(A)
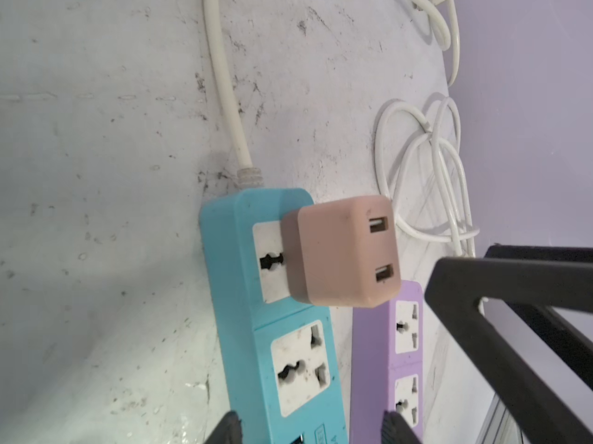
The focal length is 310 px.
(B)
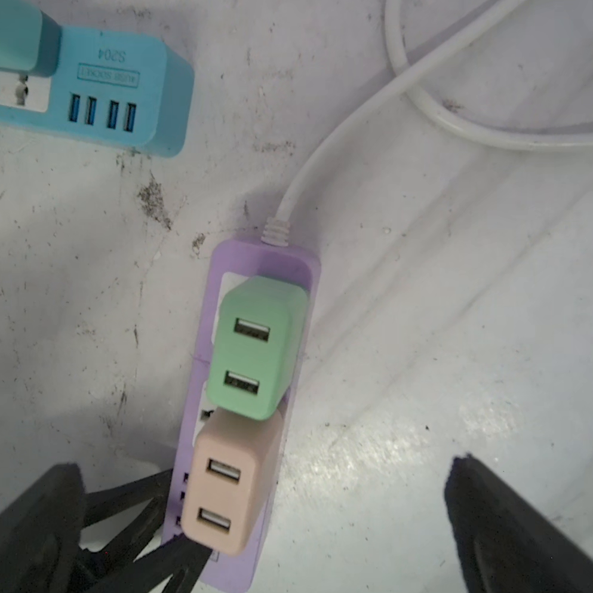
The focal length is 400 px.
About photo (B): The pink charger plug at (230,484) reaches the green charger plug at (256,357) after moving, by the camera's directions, 0.009 meters to the right, 0.043 meters up and 0.001 meters forward.
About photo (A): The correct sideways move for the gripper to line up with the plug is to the right.
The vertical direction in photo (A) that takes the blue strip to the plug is up.
